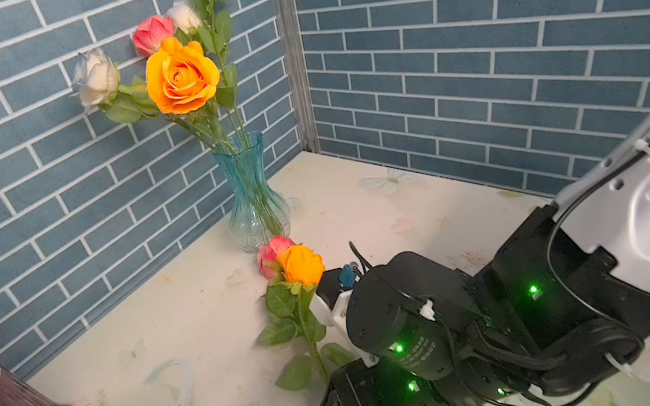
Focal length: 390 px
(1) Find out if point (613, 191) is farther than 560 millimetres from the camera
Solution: no
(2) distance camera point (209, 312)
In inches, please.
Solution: The depth is 23.5 inches.
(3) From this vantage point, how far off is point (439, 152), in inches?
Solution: About 32.6 inches from the camera.
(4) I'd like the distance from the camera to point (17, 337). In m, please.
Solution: Maybe 0.531 metres.
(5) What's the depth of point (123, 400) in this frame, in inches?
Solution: The camera is 19.4 inches from point (123, 400).
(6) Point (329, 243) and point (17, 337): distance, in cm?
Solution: approx 50.8 centimetres
